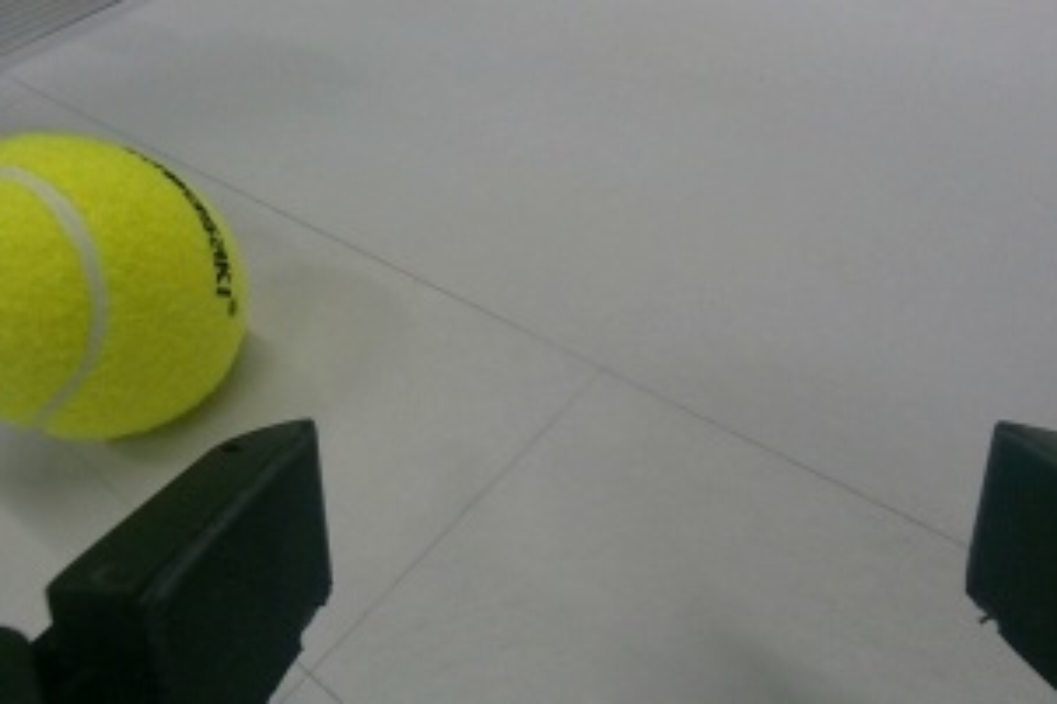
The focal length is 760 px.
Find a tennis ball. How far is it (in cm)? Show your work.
Position in the image: (68, 288)
Edge pixels: (24, 426), (116, 150)
Size in pixels = √((116 − 24)² + (426 − 150)²) = 291 px
Real size ≈ 6.0 cm
Distance from the camera = focal length × real size ÷ size in pixels = 760 × 6.0 ÷ 291 = 15.7 cm
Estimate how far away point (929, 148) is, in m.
0.229
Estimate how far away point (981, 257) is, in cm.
19.7
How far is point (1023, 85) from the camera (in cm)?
24.6
